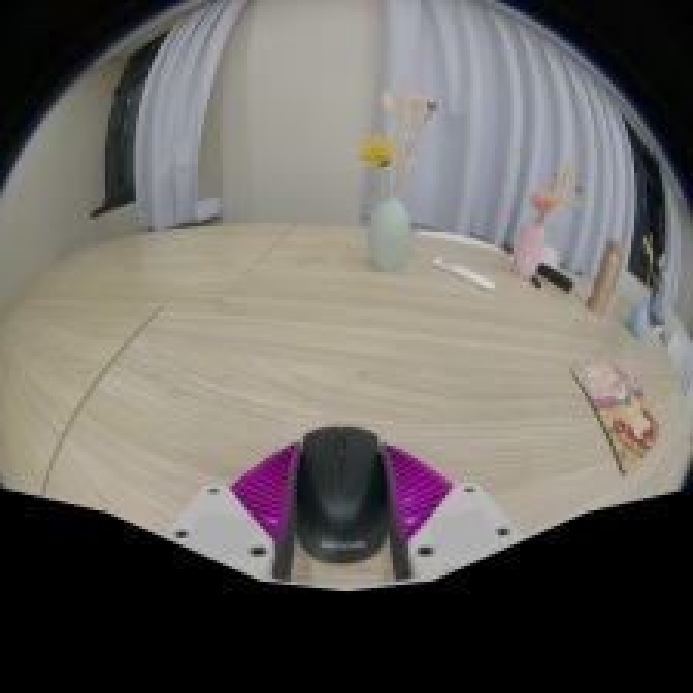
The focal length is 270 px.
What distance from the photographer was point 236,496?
3.52 inches

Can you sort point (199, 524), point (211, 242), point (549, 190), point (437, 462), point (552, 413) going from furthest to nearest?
point (549, 190)
point (211, 242)
point (552, 413)
point (437, 462)
point (199, 524)

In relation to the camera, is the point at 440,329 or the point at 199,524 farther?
the point at 440,329

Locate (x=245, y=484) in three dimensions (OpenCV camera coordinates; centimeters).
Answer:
(-4.3, 6.0, 10.0)

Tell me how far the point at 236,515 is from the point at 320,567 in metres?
0.10

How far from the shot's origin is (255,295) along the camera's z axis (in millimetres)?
382

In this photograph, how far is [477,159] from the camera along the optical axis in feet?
2.44

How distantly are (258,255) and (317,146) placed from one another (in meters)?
0.74

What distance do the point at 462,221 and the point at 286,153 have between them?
78.0 centimetres

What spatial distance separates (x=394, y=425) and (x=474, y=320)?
23.5 cm

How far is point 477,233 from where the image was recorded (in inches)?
41.07

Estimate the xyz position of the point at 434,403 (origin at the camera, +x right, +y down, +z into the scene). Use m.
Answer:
(0.084, 0.055, 0.245)

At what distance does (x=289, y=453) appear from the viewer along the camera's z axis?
0.443 feet

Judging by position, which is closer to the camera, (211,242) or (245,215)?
(211,242)

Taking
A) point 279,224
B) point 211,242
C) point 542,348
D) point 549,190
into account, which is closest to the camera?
point 542,348

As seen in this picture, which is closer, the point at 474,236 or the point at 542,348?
the point at 542,348

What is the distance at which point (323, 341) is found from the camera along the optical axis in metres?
0.31

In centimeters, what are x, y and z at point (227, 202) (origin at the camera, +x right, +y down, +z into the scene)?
(-55.4, -66.2, 103.9)

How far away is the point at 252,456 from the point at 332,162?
1.13 meters

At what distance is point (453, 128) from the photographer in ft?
2.44

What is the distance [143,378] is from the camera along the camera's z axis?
0.23m

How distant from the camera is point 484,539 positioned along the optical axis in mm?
60

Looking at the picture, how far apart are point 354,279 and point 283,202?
85.4cm
